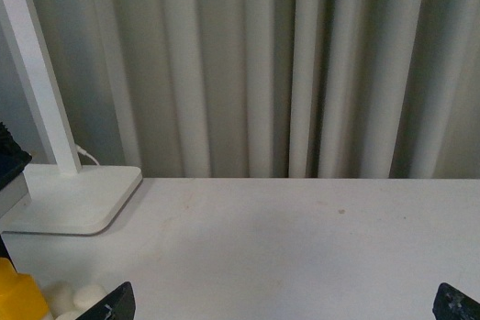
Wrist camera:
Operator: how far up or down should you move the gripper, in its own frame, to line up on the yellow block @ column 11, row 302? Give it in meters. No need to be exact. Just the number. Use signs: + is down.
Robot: 0.11
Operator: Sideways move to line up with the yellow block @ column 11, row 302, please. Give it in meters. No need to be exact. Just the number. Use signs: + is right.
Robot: -0.17
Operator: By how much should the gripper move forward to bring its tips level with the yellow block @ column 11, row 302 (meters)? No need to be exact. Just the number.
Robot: 0.11
